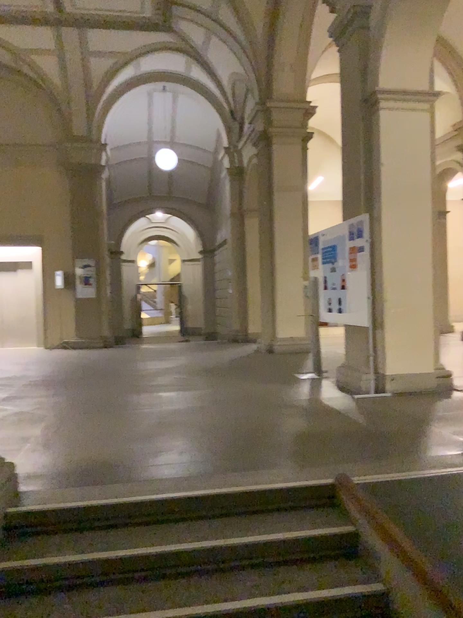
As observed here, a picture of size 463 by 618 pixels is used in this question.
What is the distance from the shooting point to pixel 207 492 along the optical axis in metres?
2.84

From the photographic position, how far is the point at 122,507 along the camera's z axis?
2.77m

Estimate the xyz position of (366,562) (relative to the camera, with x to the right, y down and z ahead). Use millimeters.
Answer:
(669, 1279, 2521)

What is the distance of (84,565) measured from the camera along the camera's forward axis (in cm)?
244

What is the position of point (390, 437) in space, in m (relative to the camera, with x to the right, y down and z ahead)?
(1.19, 1.00, 3.81)

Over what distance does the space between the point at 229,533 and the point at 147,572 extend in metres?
0.45

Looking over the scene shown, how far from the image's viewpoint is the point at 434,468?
312 centimetres

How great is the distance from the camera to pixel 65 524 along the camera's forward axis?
2682mm

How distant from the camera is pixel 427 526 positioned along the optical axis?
247 centimetres

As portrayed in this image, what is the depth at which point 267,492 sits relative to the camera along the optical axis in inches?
115

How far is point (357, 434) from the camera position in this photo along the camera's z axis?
3910 mm

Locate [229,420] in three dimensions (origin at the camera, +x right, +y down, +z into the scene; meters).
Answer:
(-0.01, 1.02, 4.45)

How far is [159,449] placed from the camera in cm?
365

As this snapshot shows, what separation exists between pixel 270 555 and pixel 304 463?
30.7 inches
